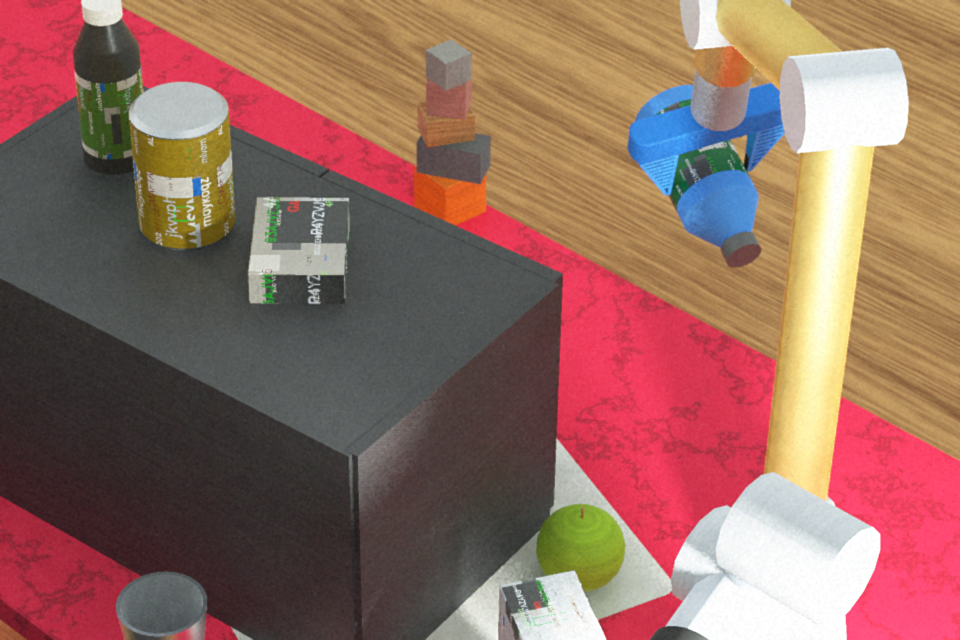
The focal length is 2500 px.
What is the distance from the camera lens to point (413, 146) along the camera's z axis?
353.0 cm

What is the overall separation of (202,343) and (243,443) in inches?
3.25

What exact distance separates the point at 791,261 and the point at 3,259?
23.84 inches

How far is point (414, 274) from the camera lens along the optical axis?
74.46 inches

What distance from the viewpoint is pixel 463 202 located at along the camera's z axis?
233.7cm

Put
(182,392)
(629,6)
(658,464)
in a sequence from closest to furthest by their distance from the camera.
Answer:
(182,392) < (658,464) < (629,6)

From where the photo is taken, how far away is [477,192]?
92.25 inches

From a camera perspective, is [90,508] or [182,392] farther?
[90,508]

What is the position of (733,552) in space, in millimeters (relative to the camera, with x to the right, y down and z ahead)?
(154, 141, 1523)

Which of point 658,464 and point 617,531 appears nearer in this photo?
point 617,531

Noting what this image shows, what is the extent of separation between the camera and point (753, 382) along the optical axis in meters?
2.174

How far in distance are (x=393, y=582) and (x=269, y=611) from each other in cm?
10.9

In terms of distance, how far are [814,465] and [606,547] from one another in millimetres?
207

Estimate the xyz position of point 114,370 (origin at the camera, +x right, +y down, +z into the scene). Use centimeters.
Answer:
(-27.0, 3.7, 185.2)

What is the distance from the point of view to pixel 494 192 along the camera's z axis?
11.304 ft

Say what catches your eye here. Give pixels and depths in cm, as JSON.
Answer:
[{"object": "block", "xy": [448, 64], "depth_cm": 224.2}]

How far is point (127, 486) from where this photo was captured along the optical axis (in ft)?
6.310

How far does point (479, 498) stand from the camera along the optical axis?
1911 mm
